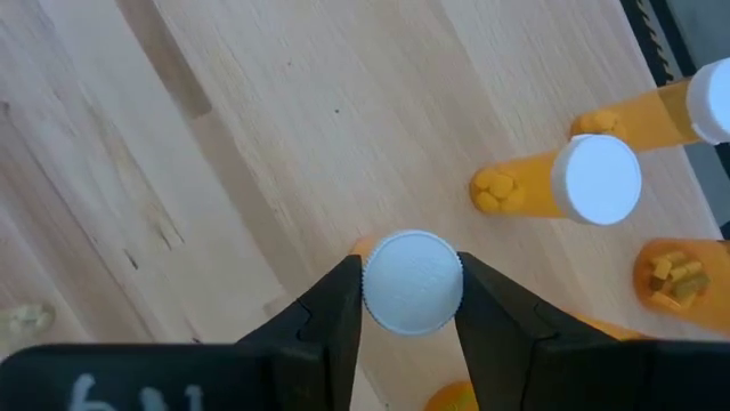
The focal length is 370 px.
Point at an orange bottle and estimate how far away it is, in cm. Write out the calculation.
Location: (411, 281)
Opposite edges: (399, 230), (425, 333)
Size in pixels = sqrt((425 - 399)^2 + (333 - 230)^2) = 106 px
Physical size ≈ 2.7 cm
Distance from the camera = focal length * physical size / size in pixels = 370 * 2.7 / 106 = 9.4 cm
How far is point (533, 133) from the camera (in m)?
0.169
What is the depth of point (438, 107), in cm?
15.9
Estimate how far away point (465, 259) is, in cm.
10.0
